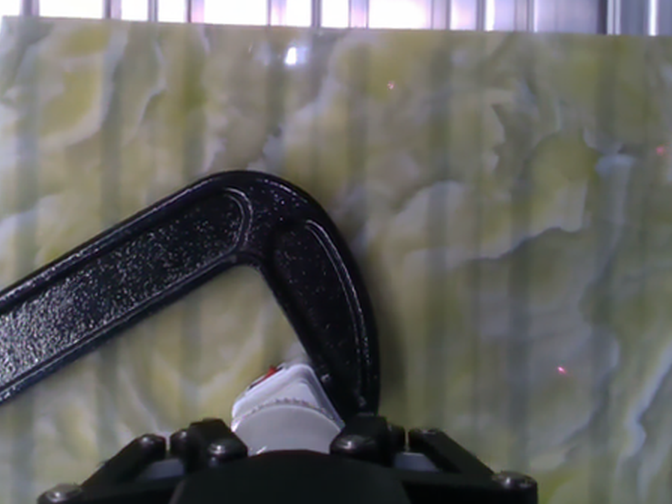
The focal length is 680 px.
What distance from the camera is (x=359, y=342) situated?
315mm

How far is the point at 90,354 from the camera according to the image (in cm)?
32.5

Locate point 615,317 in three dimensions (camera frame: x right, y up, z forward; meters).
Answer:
(0.135, -0.031, 0.337)

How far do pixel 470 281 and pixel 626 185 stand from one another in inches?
3.47

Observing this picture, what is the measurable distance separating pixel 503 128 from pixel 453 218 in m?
0.050

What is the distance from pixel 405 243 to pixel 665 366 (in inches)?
5.45

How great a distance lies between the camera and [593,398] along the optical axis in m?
0.337

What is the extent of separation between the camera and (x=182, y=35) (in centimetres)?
32.3

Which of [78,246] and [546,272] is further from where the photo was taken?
[546,272]

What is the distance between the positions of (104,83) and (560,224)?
0.757ft

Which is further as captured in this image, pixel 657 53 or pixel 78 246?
pixel 657 53

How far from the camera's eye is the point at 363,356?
315mm

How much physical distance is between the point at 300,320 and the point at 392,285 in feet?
0.163

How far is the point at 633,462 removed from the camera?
13.35 inches

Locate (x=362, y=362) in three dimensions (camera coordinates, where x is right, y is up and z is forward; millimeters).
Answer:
(12, -51, 314)

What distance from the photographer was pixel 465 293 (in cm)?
33.3

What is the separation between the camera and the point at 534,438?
0.336m

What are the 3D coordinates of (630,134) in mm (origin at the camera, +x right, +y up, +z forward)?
(142, 57, 335)

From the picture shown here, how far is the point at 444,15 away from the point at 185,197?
6.03 inches

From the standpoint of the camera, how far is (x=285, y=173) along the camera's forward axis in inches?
12.87
